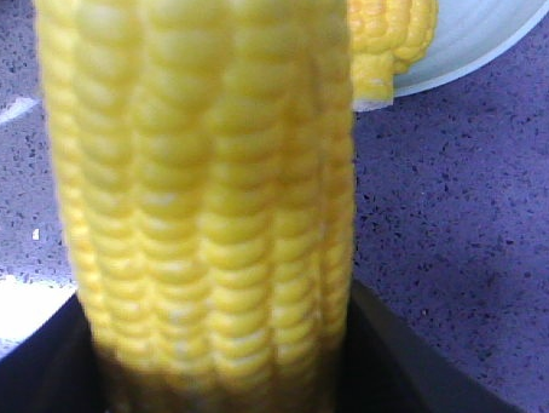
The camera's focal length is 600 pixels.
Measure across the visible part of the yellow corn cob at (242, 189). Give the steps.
True size ≈ 4.3 cm
Edges: (58, 196), (353, 186)
Size in pixels = √((353 - 58)² + (196 - 186)²) = 295 px
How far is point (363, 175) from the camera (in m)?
0.245
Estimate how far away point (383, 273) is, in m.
0.241
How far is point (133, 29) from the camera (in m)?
0.066
